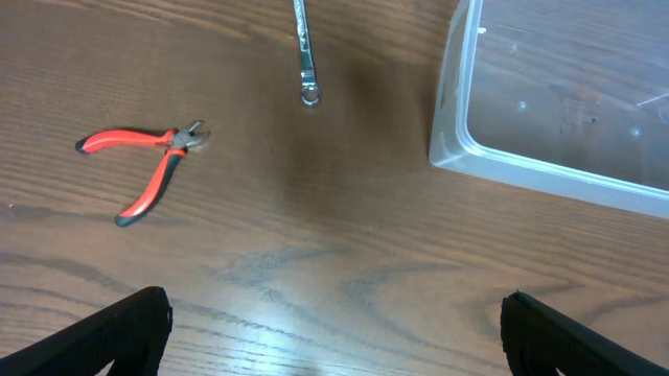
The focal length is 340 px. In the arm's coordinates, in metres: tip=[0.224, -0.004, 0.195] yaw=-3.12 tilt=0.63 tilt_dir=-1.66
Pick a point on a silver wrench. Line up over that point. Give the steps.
Silver wrench: at (309, 85)
Going straight down, the gripper lands at: (315, 265)
Gap right in the image ≈ -0.009 m
Gap up in the image ≈ 0.165 m
Image right, in the arm's axes = (cos(yaw), sin(yaw)) = (cos(-3.12), sin(-3.12)) = (-1.000, -0.022)
Image up, in the arm's axes = (-sin(yaw), cos(yaw)) = (0.022, -1.000)
Move = gap right · image right + gap up · image up = -0.009 · (-1.000, -0.022) + 0.165 · (0.022, -1.000) = (0.013, -0.165) m
Goal = tip + move = (0.224, -0.004) + (0.013, -0.165) = (0.237, -0.169) m
Distance to move = √(0.013² + (-0.165)²) = 0.166 m
Lined up to begin with (within 0.02 m)? 0.166 ≥ 0.02, so no
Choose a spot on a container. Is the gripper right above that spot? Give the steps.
Container: at (551, 125)
Going straight down, the gripper lands at: (315, 265)
Gap right in the image ≈ 0.228 m
Gap up in the image ≈ 0.135 m
Image right, in the arm's axes = (cos(yaw), sin(yaw)) = (cos(-3.12), sin(-3.12)) = (-1.000, -0.022)
Image up, in the arm's axes = (-sin(yaw), cos(yaw)) = (0.022, -1.000)
Move = gap right · image right + gap up · image up = 0.228 · (-1.000, -0.022) + 0.135 · (0.022, -1.000) = (-0.225, -0.140) m
Goal = tip + move = (0.224, -0.004) + (-0.225, -0.140) = (-0.001, -0.144) m
Distance to move = √((-0.225)² + (-0.140)²) = 0.265 m
Lined up (within 0.02 m)? 0.265 ≥ 0.02, so no
